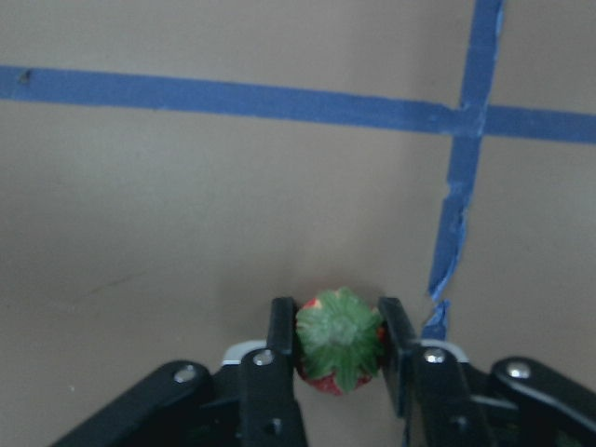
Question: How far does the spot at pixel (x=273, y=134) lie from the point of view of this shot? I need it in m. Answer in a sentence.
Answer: Relative to the camera, the spot at pixel (x=273, y=134) sits at a depth of 0.139 m.

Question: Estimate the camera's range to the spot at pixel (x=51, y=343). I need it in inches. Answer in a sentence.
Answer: In camera coordinates, the spot at pixel (x=51, y=343) has a depth of 5.9 in.

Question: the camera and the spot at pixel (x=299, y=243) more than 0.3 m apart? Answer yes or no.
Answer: no

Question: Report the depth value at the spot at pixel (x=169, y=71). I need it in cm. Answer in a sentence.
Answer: From where the picture was taken, the spot at pixel (x=169, y=71) is about 13.2 cm away.

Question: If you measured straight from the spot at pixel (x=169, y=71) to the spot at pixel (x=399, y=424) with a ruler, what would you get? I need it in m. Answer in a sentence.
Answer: The straight-line distance between the spot at pixel (x=169, y=71) and the spot at pixel (x=399, y=424) is 0.150 m.

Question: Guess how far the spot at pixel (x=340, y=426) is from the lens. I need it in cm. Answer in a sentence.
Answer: The spot at pixel (x=340, y=426) appears at a camera distance of 16.6 cm.

